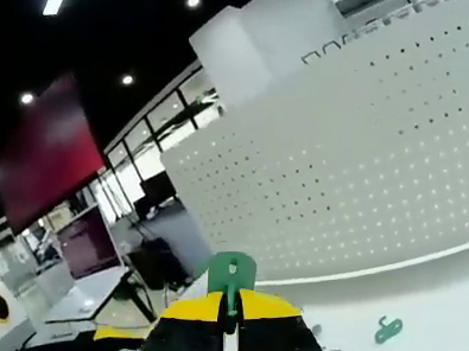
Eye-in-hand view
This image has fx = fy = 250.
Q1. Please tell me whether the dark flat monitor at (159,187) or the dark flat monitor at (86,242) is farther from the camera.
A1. The dark flat monitor at (159,187), I'd say.

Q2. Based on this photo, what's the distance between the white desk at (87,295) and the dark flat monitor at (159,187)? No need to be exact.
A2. Somewhere around 239 cm.

